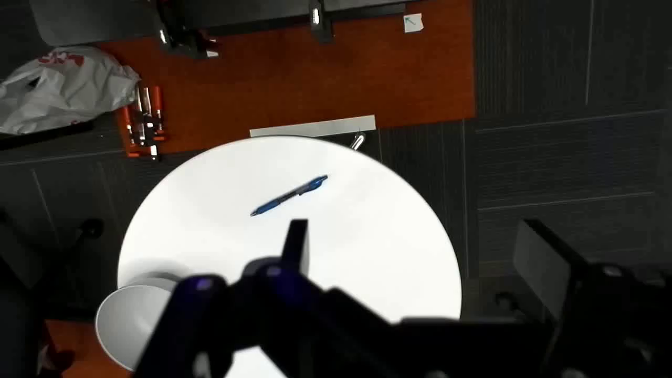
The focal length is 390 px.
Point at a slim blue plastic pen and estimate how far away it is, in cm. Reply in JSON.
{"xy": [290, 196], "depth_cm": 62.6}
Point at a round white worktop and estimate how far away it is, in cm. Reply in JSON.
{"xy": [184, 220], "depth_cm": 63.7}
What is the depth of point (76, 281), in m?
1.530
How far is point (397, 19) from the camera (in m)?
1.268
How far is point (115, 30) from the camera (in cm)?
56.6
